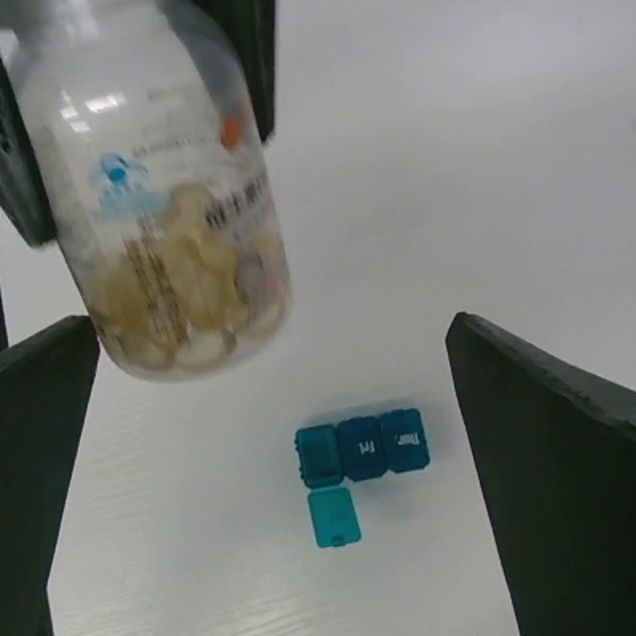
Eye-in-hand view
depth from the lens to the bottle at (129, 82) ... 11.7cm
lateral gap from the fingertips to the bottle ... left by 2.6cm
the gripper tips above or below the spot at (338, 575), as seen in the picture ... above
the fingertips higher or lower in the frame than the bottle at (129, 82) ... lower
